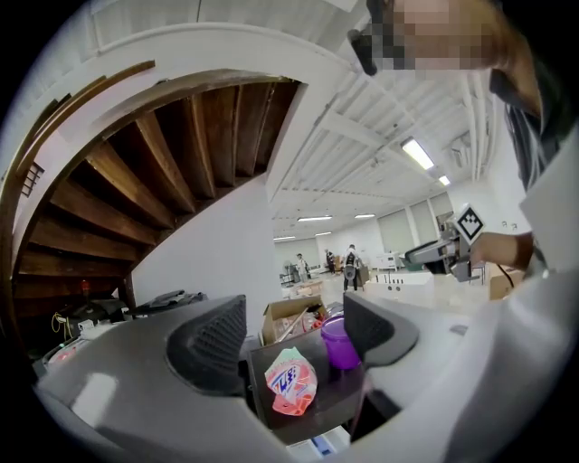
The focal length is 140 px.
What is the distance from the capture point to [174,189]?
817 millimetres

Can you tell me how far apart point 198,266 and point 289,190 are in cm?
200.4

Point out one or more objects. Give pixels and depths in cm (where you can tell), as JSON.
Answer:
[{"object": "bag", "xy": [290, 382]}, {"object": "cup", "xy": [338, 341], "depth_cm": 37.2}]

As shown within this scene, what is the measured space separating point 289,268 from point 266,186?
15.848 ft

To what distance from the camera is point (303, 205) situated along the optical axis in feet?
11.43

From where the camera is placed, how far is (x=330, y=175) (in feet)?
7.53

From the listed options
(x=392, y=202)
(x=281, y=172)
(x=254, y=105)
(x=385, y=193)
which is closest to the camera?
(x=254, y=105)

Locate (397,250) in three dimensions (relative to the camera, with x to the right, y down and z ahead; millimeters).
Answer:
(4479, 841, 4859)

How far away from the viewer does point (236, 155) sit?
4.052ft

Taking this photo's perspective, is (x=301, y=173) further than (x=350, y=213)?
No

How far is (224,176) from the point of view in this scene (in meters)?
1.30

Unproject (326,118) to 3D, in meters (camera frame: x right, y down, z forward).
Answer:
(0.288, -0.923, 0.916)

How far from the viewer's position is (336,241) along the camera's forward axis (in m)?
6.61

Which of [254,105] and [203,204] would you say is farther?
[203,204]

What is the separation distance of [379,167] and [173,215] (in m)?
3.18

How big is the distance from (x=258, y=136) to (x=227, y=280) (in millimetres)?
1467

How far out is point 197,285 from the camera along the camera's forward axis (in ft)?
3.94

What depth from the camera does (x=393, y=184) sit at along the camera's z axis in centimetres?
280.8
